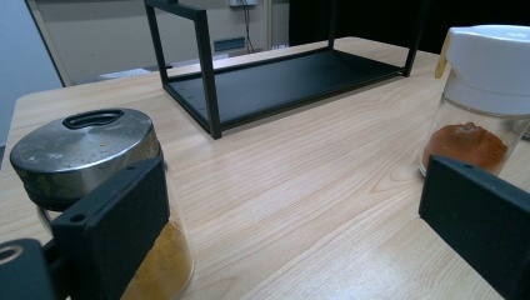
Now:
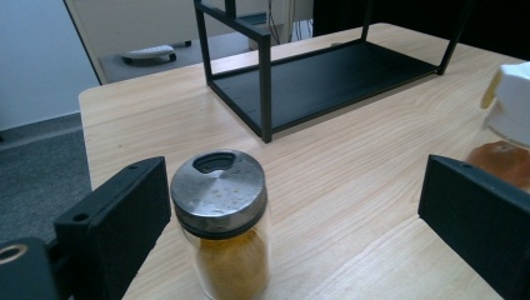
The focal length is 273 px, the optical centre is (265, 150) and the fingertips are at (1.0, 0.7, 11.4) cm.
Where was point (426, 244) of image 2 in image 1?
[387, 237]
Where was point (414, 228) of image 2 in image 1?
[373, 220]
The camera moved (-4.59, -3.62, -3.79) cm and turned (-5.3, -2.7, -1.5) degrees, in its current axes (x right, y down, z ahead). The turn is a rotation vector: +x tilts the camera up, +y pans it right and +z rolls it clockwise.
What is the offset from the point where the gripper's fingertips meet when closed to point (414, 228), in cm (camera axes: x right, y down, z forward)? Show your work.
Match in image 1: (373, 220)
Lens distortion: small
Without the rotation = (373, 220) rotated by (5.3, 2.7, 1.5) degrees = (384, 198)
Parallax in x = 384 - 414 = -30 px
Pixels from centre = 384 - 265 = 119 px
Depth = (focal length * move right - pixels from centre * move ahead) / parallax = (273 * (-4.59) - 119 * (-3.79)) / (-30) = (-1253.07 - (-451.01)) / (-30) = -802.06 / (-30) = 26.7 cm
Right of the camera: about 14.8 cm
Down from the camera: about 7.6 cm
Offset = (right, down, depth) - fingertips = (14.8, 7.6, 26.7) - (1.0, 0.7, 11.4) = (13.8, 6.9, 15.3) cm
Between the fingers? no
